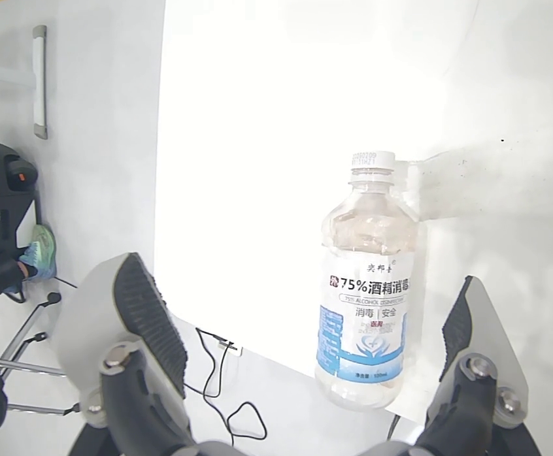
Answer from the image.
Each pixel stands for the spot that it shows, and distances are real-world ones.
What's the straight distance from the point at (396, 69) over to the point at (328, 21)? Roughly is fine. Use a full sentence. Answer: The vector from the point at (396, 69) to the point at (328, 21) has a length of 7 centimeters.
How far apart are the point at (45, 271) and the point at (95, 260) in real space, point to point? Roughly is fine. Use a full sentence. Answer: The segment joining the point at (45, 271) and the point at (95, 260) has a length of 36 centimeters.
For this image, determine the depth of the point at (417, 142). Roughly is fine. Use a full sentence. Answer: Looking through the camera, the point at (417, 142) is about 23 centimeters away.
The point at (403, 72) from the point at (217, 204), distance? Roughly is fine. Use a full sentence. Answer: Measured in 3D, the distance from the point at (403, 72) to the point at (217, 204) is 20 centimeters.
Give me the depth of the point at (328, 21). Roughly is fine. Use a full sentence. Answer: Looking through the camera, the point at (328, 21) is about 25 centimeters away.
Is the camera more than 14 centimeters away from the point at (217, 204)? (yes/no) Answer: yes
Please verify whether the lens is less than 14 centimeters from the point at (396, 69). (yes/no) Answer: no
